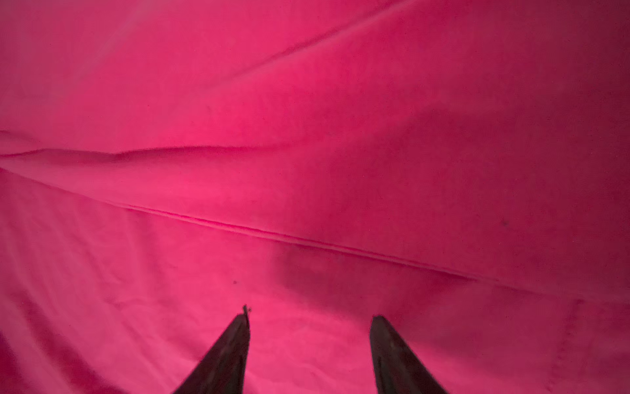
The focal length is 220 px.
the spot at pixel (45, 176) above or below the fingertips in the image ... above
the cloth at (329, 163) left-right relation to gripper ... right
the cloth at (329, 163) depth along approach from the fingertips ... 36 millimeters
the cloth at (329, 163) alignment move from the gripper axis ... right by 12 millimeters, then up by 55 millimeters
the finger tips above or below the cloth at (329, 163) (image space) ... below
